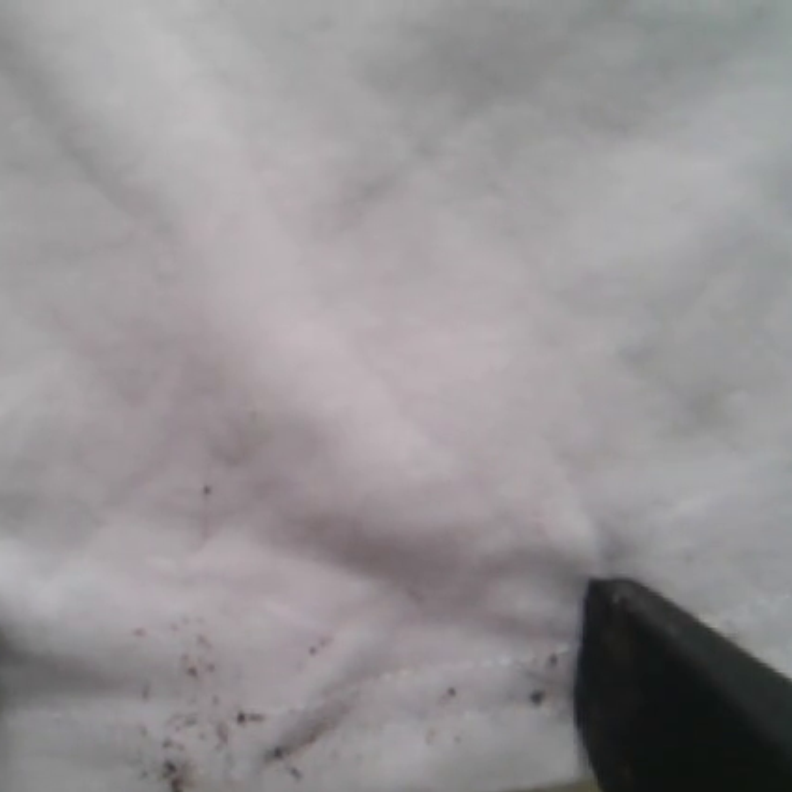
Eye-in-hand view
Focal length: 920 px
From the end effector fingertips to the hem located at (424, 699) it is 2.0 cm.
